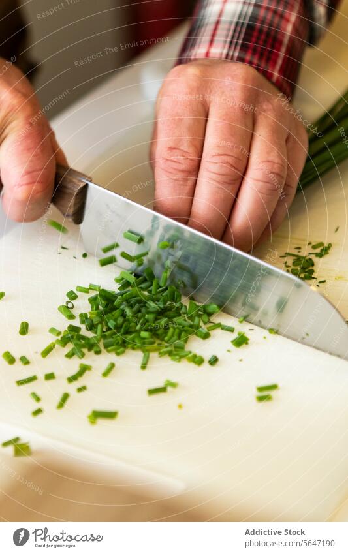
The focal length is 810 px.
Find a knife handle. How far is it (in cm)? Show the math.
Pixel: (70, 193)
Edge pixels: (66, 167), (74, 222)
Span in the image = sqrt((74 - 66)**2 + (222 - 167)**2) = 56 px
Physical span ~ 2.9 cm
Depth = focal length * physical span / span in the image = 810 * 2.9 / 56 = 41.9 cm
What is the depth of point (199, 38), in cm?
50.1
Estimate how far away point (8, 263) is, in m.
0.426
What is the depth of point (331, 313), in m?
0.380
